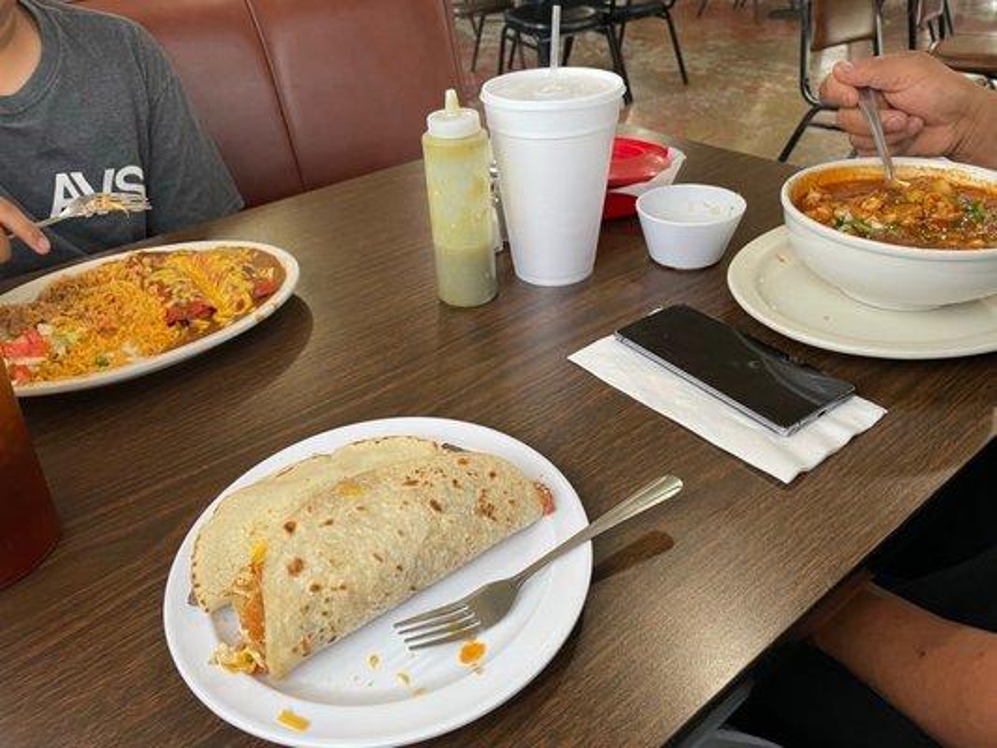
[request] What is the direct line distance between the silver fork at pixel (507, 588) and the paper napkin at pixel (726, 416)? I need it in cm. Roughly is fine. Spell it out.
[reply] Nineteen centimetres.
[request] Please compute the straight-line distance between the black smartphone at pixel (736, 367) and the yellow squeeze bottle at pixel (461, 204). I need it in cm. Roughly is fine. Spell it out.
[reply] Twenty-two centimetres.
[request] the black smartphone or the silver fork at pixel (507, 588) nearer to camera
[reply] The silver fork.
[request] How much distance separates the camera from the metal spoon? I need it in cm. Roughly is fine. Spell it out.
[reply] Eighty-three centimetres.
[request] Please report the distance between the lens and the paper napkin. I need it in cm. Roughly is fine. Spell it out.
[reply] Sixty-five centimetres.
[request] From the camera, how far is point (908, 100)? I need it in cm. Roughly is fine. Spell it out.
[reply] Eighty-nine centimetres.
[request] Depth reading at the white bowl of soup? I need it in cm. Roughly is fine. Spell it out.
[reply] Seventy-two centimetres.
